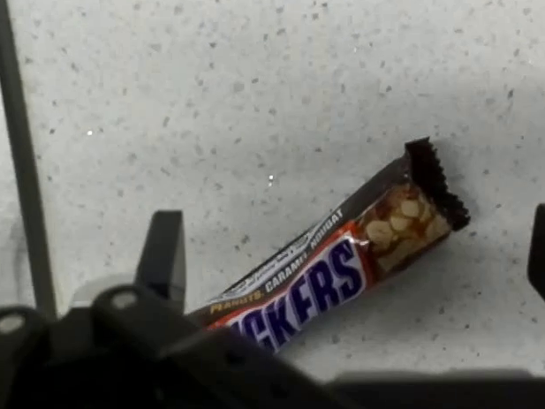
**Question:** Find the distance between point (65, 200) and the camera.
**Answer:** 9.1 in.

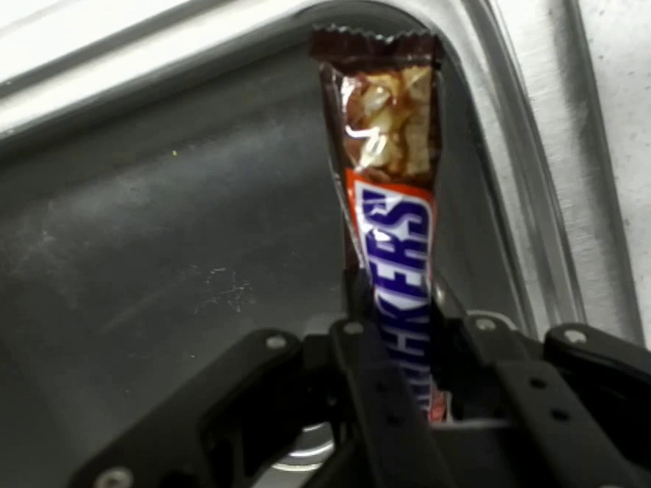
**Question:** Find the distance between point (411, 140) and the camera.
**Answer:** 5.1 in.

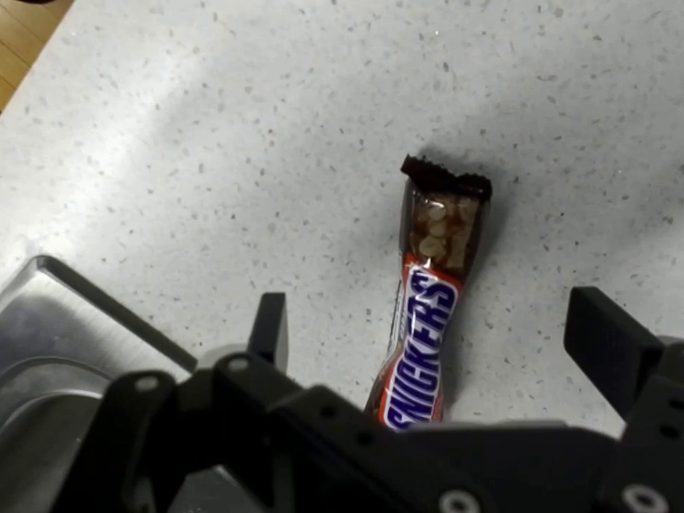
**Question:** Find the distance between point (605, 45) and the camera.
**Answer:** 7.3 in.

